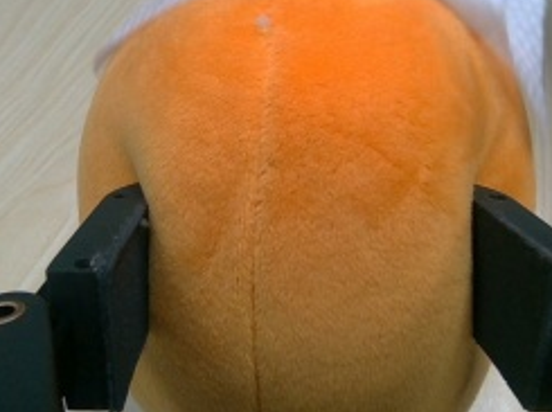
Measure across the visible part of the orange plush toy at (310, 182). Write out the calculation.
Actual size ≈ 9.9 cm
Edge pixels: (77, 182), (535, 182)
Apparent size = 535 − 77 = 458 px
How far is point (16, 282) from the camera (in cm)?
18.0
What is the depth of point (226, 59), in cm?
8.0
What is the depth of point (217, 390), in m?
0.075
